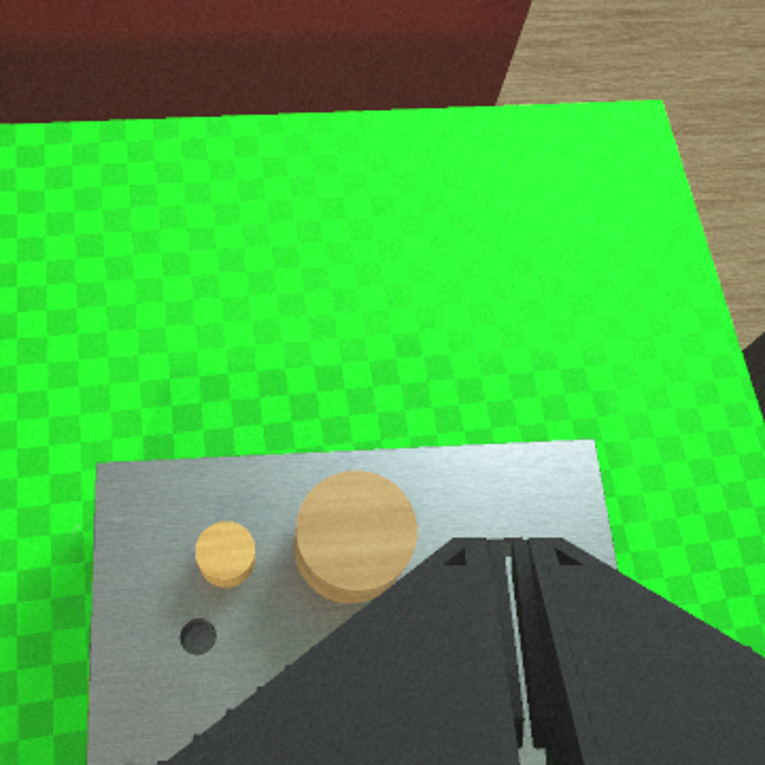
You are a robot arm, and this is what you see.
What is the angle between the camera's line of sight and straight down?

about 23 deg

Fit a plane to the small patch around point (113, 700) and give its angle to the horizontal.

about 0 deg

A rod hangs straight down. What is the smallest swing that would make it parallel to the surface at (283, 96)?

about 0 deg

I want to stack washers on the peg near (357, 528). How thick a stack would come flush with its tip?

about 1 inch

